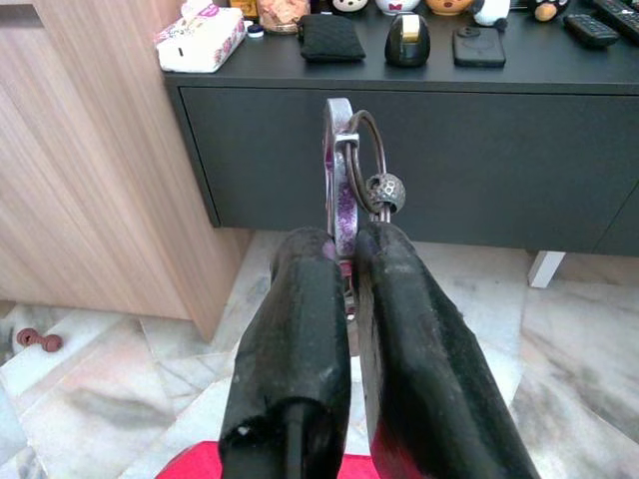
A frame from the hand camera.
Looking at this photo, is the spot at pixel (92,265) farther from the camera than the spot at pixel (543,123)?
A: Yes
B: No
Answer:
A
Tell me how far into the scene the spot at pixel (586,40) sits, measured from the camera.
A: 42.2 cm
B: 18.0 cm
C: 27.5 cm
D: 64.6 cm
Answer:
D
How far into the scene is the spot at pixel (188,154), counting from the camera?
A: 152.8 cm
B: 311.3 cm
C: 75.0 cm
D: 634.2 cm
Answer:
C
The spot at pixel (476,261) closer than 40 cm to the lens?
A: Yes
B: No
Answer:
B
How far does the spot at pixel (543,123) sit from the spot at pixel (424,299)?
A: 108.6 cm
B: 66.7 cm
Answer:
B
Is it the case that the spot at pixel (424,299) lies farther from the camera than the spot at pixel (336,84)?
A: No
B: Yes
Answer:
A
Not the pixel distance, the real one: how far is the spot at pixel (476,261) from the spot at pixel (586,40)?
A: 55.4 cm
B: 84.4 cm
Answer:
A
